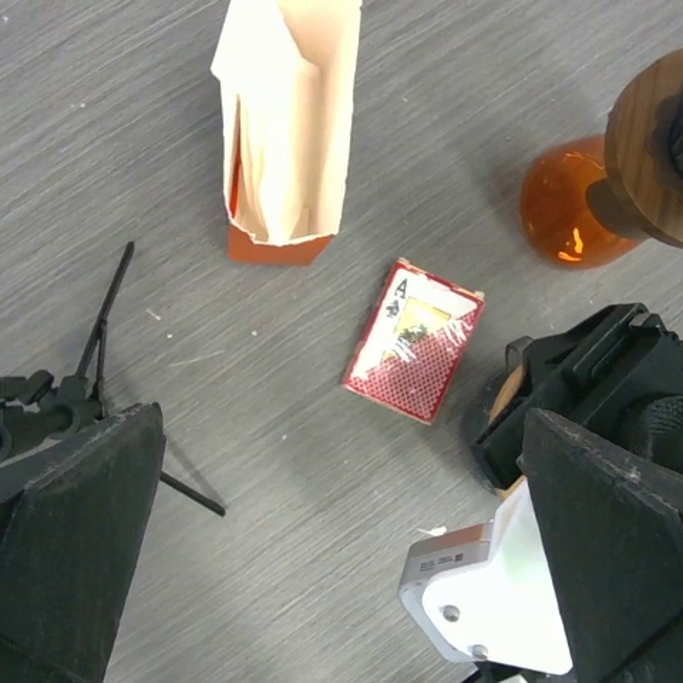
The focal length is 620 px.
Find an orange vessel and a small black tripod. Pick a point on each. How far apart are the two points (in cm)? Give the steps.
Orange vessel: pixel (579, 238), depth: about 39.8 cm
Small black tripod: pixel (10, 433), depth: about 25.6 cm
Offset in the image plane: about 31.0 cm
Depth offset = 39.8 - 25.6 = 14.2 cm
Straight-line distance = sqrt(offset in the image plane^2 + depth offset^2) = sqrt(31.0^2 + 14.2^2) = 34.1 cm
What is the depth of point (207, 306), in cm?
41.4
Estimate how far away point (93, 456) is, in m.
0.110
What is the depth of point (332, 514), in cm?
42.4
